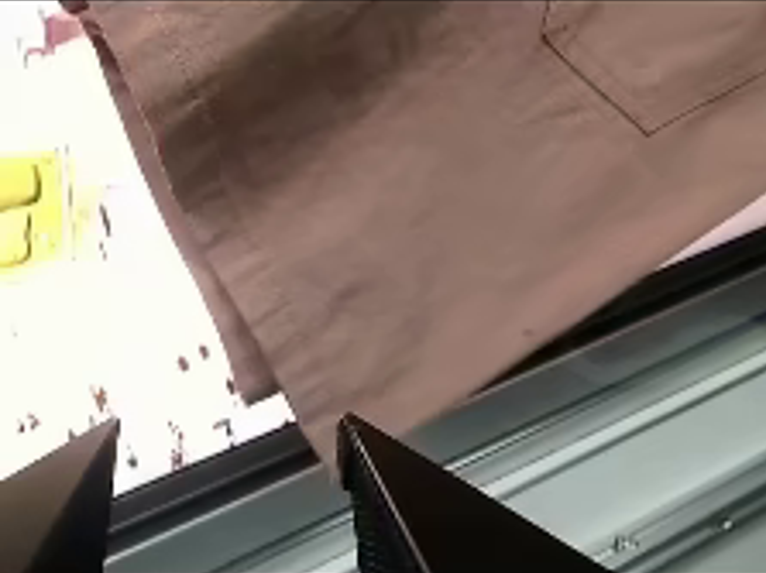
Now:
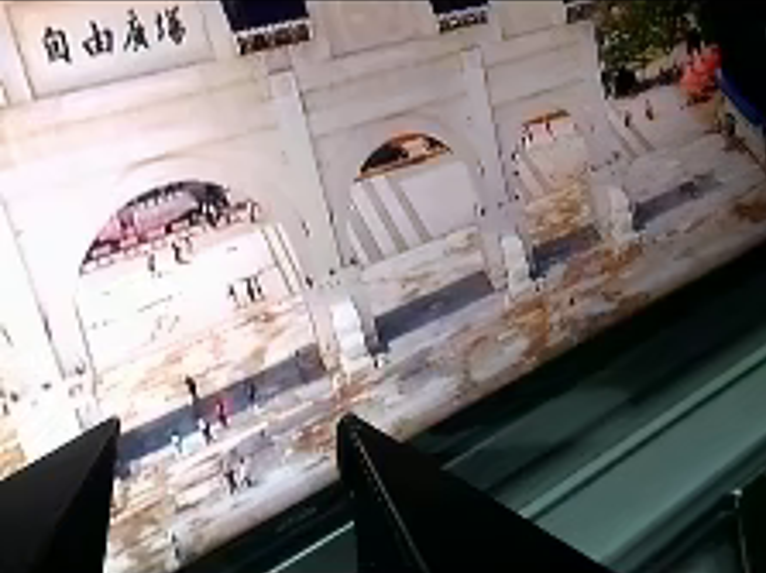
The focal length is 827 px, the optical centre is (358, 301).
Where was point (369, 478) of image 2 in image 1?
on the gripper
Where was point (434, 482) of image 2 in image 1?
on the gripper
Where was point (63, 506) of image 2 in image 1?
on the gripper
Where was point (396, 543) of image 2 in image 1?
on the gripper
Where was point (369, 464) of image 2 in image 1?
on the gripper
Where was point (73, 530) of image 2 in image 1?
on the gripper
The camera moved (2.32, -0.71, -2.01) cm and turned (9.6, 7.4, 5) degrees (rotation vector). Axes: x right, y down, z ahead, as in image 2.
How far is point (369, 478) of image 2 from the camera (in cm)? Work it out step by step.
Match in image 1: it moves with the camera, so can't triangulate
Depth ~ 13.7 cm
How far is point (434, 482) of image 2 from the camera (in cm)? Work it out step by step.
Match in image 1: it moves with the camera, so can't triangulate
Depth ~ 13.0 cm
